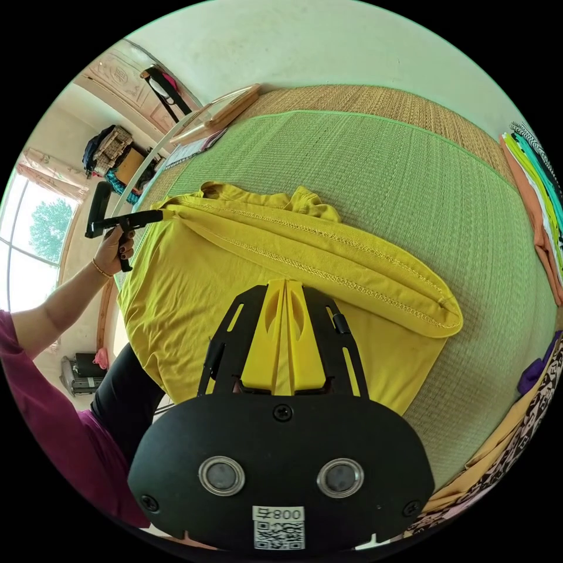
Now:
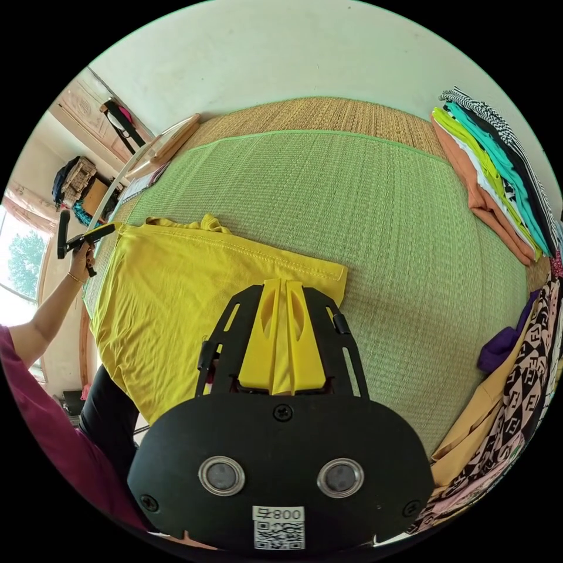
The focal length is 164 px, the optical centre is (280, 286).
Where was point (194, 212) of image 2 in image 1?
[274, 182]
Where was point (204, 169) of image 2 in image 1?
[280, 138]
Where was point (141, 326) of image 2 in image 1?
[191, 311]
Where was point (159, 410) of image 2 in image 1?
hidden
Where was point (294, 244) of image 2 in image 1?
[412, 245]
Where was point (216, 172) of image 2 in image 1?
[299, 142]
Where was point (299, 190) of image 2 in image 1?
[410, 185]
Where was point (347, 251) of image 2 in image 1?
[458, 265]
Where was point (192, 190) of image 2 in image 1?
[267, 158]
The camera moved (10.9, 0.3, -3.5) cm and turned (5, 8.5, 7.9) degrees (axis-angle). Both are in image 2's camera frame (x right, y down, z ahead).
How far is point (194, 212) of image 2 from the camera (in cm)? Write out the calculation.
Match in image 1: (274, 182)
Lens distortion: too large to triangulate
Depth ≈ 29.4 cm
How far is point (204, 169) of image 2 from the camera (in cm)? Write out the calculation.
Match in image 1: (280, 138)
Lens distortion: too large to triangulate
Depth ≈ 32.7 cm
